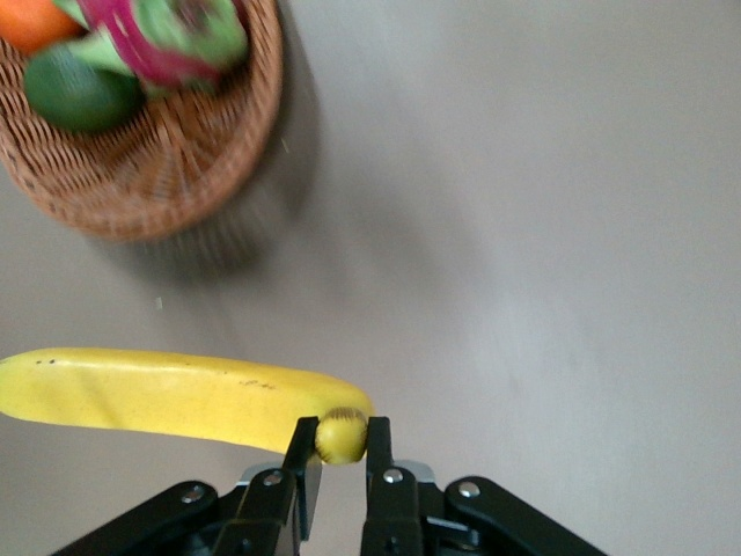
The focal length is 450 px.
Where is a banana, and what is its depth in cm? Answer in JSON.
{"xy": [174, 394], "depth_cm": 17.7}
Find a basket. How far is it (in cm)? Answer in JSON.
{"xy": [174, 174], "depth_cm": 36.8}
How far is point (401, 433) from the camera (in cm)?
36.5
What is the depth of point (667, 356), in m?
0.330
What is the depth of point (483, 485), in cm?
11.0
